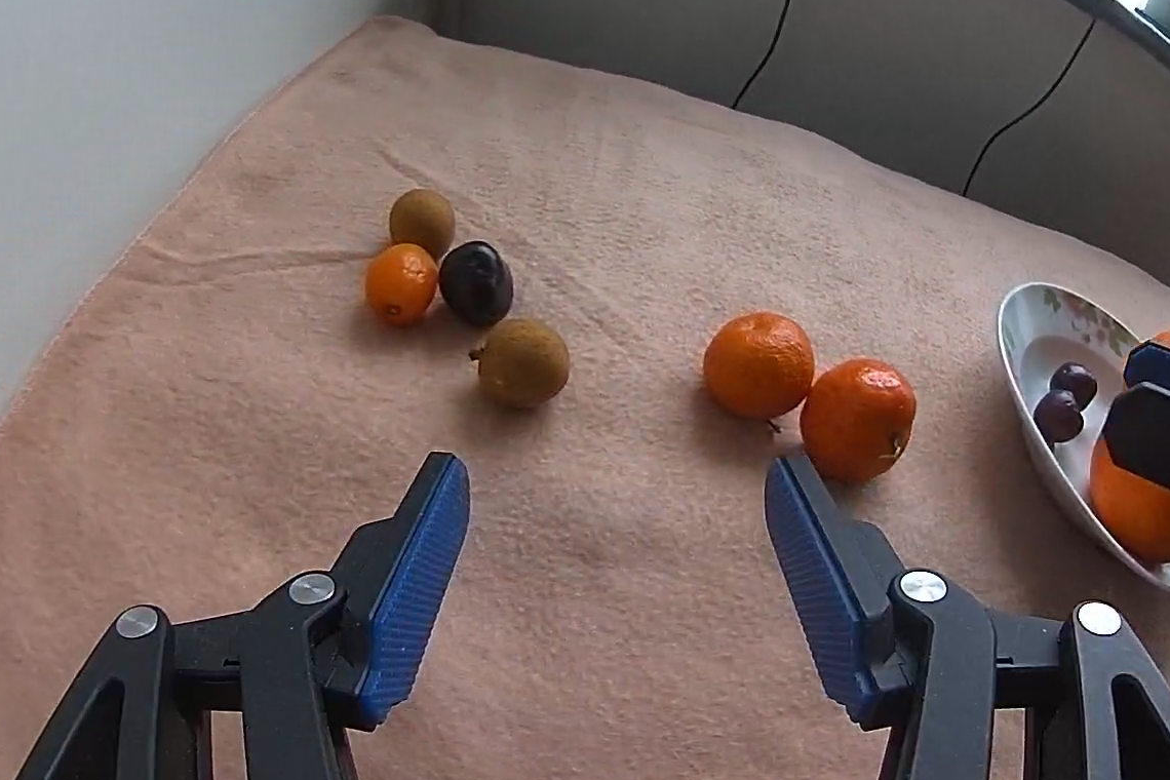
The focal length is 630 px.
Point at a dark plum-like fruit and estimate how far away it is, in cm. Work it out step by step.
Position in the image: (473, 279)
Opposite edges: (447, 304), (506, 265)
Span in pixels = sqrt((506 - 447)**2 + (304 - 265)**2) = 71 px
True span ~ 2.3 cm
Depth = focal length * true span / span in pixels = 630 * 2.3 / 71 = 20.4 cm
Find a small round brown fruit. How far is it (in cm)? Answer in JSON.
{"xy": [422, 219], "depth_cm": 21.3}
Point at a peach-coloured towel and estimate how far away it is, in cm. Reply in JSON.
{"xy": [616, 761], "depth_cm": 12.0}
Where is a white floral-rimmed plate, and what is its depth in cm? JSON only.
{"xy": [1043, 325], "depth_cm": 26.6}
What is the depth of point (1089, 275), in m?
0.370
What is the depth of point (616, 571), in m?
0.159
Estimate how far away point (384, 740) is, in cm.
11.0
